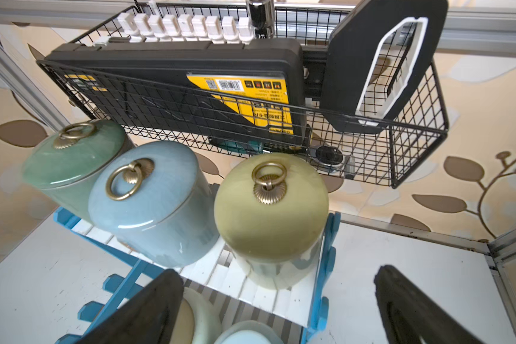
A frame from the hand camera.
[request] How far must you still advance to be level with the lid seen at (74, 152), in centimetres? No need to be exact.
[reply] about 9 cm
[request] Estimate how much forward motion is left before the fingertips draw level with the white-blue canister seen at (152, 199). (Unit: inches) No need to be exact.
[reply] about 2 in
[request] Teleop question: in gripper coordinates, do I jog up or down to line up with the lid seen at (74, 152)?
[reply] up
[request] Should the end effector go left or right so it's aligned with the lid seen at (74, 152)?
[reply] left
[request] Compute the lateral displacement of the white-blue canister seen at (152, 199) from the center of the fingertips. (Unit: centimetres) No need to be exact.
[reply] 9 cm to the left
